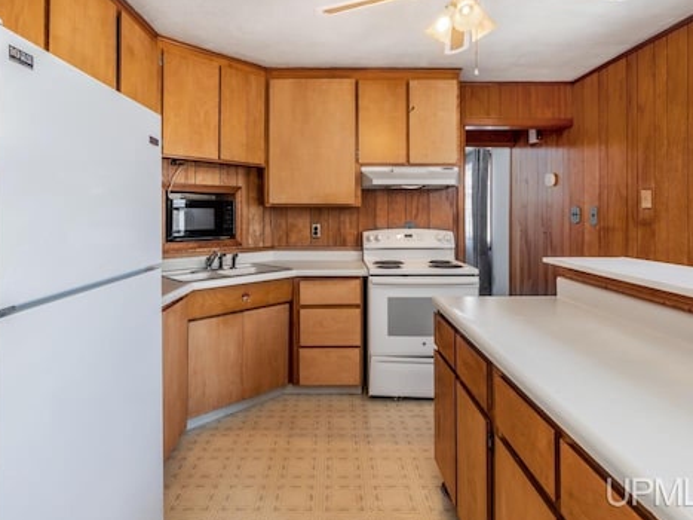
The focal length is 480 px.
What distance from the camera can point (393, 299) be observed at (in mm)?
3260

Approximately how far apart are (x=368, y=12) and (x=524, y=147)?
278 cm

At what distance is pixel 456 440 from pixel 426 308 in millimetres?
1532

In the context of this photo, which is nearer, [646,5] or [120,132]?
[120,132]

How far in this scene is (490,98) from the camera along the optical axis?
13.1 feet

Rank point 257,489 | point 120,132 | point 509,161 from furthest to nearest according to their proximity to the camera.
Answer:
1. point 509,161
2. point 257,489
3. point 120,132

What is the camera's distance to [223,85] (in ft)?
10.5

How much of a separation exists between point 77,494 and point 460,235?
3306mm

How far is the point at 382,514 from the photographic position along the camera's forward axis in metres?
1.97

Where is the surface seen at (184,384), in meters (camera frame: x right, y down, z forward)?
(-0.87, 0.67, 2.58)

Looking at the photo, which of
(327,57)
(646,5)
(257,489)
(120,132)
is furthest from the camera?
(327,57)

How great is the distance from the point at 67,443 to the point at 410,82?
3208mm

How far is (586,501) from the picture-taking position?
32.2 inches

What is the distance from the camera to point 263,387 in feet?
10.3

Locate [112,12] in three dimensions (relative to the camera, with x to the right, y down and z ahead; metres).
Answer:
(-1.12, -1.18, 2.29)

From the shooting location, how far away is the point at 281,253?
12.4 ft

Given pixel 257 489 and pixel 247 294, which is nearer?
pixel 257 489

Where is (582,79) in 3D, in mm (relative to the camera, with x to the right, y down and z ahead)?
(1862, -1425, 3862)

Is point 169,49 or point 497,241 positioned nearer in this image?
point 169,49

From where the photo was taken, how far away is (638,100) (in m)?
3.20

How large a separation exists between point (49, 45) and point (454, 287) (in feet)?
8.38

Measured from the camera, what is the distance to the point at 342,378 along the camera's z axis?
130 inches

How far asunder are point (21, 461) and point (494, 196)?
19.4 feet
